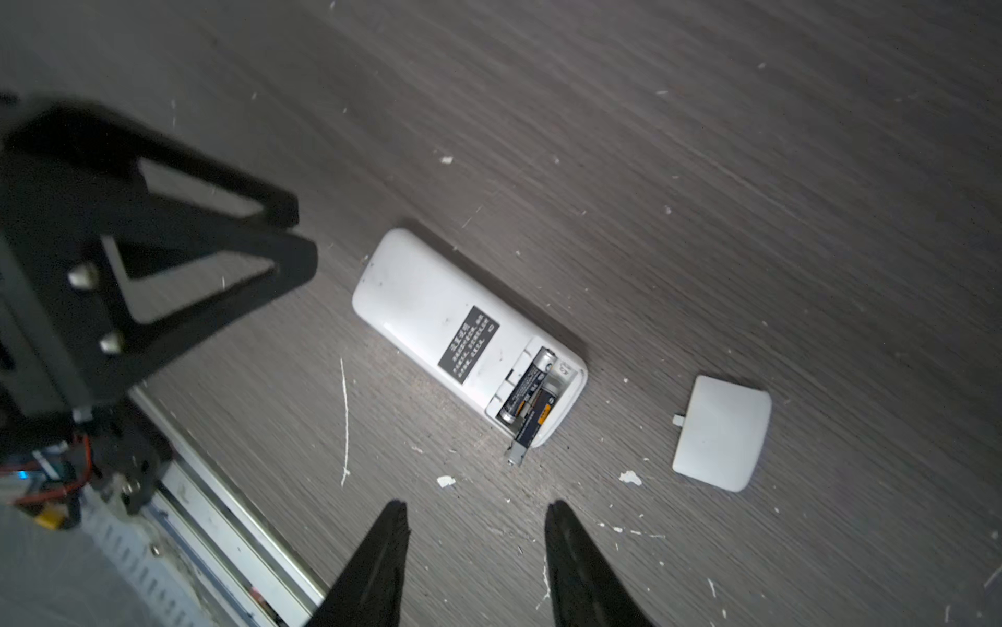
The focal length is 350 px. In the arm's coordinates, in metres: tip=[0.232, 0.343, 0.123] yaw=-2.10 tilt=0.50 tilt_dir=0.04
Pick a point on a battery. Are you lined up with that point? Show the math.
Battery: pixel (540, 367)
Spot straight below the gripper: (525, 414)
Offset right in the image ≈ 0.007 m
Offset up in the image ≈ 0.023 m
Image right, in the arm's axes = (cos(yaw), sin(yaw)) = (cos(-2.10), sin(-2.10)) = (-0.505, -0.863)
Image up, in the arm's axes = (-sin(yaw), cos(yaw)) = (0.863, -0.505)
Move = offset right × image right + offset up × image up = 0.007 × (-0.505, -0.863) + 0.023 × (0.863, -0.505) = (0.016, -0.018) m
New position = tip + move = (0.232, 0.343) + (0.016, -0.018) = (0.248, 0.325) m
Distance to move = √(0.016² + (-0.018)²) = 0.024 m
Lined up (within 0.02 m)? 0.024 ≥ 0.02, so no
